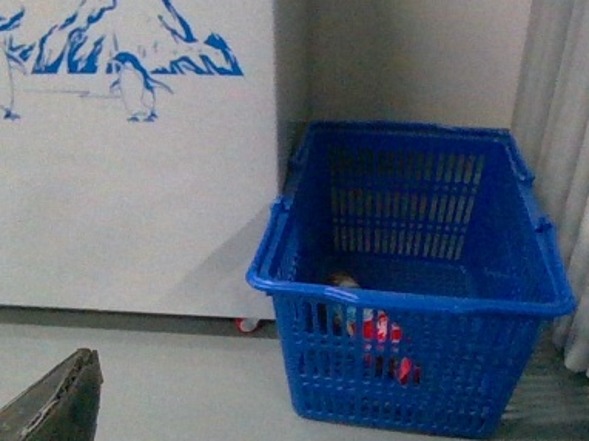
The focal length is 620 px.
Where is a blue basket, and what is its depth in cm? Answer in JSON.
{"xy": [421, 212], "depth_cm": 102.3}
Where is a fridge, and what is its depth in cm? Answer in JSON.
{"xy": [71, 36], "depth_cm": 66.6}
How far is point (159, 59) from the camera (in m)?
0.68
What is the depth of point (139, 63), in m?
0.68
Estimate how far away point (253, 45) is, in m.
0.66
